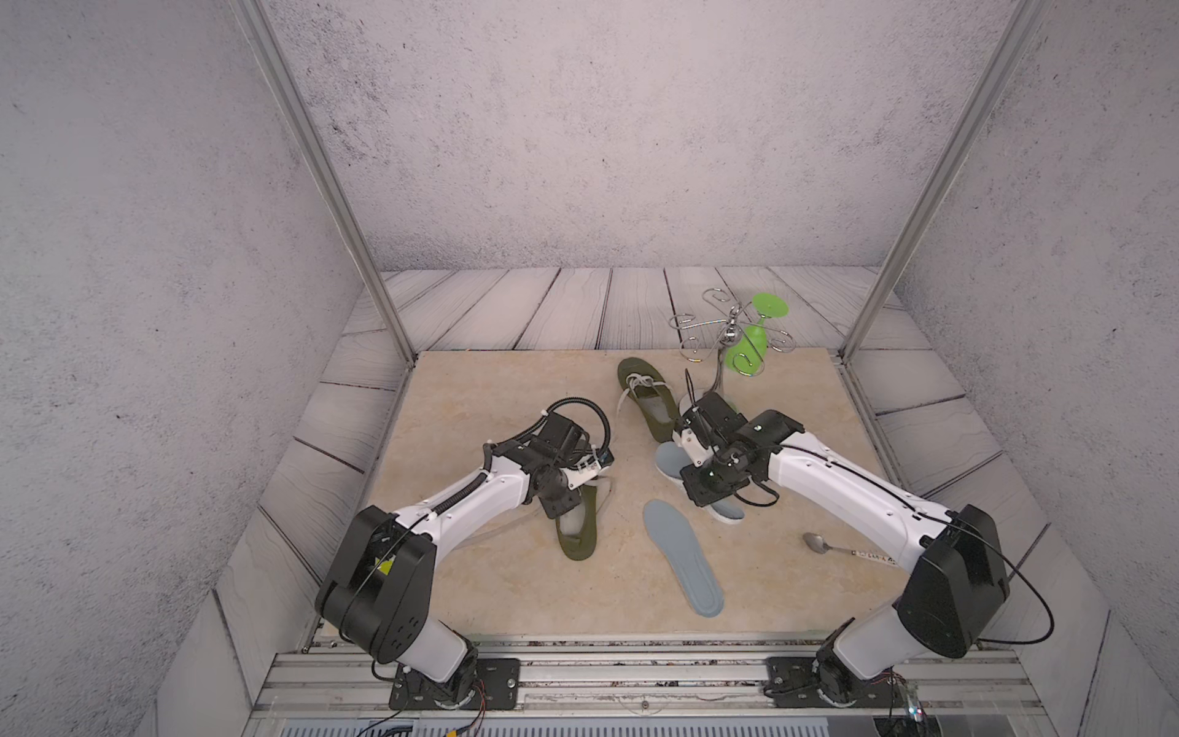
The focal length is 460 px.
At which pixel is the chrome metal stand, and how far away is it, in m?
(724, 325), 0.882 m
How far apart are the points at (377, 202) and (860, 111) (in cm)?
94.2
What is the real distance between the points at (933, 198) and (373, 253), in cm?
118.0
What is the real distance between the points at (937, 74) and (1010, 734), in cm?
106.7
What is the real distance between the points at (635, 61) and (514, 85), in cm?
21.0
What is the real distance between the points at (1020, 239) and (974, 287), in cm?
10.9
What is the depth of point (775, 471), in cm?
56.5
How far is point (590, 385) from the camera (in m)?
1.164
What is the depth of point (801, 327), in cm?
122.2
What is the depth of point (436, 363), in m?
1.235
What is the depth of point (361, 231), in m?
0.996
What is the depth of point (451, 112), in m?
0.834
